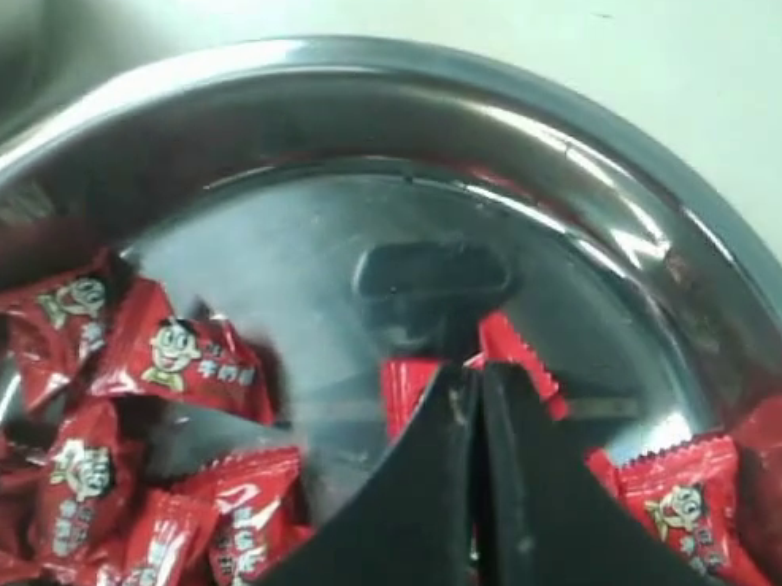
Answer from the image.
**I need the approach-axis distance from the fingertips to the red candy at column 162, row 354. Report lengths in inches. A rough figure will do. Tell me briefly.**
2 inches ahead.

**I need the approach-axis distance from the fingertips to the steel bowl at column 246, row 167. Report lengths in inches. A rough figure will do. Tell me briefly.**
3 inches ahead.

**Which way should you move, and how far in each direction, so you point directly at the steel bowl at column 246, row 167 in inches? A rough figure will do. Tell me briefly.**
2 inches left and 1 inch up, roughly.

